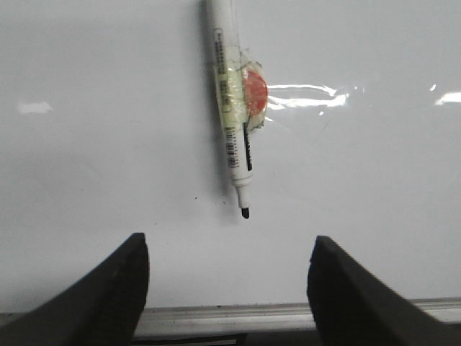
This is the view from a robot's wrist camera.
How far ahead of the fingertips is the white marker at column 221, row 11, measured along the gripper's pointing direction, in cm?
The axial distance from the jaws to the white marker at column 221, row 11 is 10.9 cm.
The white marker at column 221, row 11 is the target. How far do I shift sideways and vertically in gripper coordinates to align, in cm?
To line the gripper up with the white marker at column 221, row 11 in its own frame, it should move 0.3 cm left and 7.9 cm up.
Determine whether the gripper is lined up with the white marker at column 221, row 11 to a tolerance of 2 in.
No
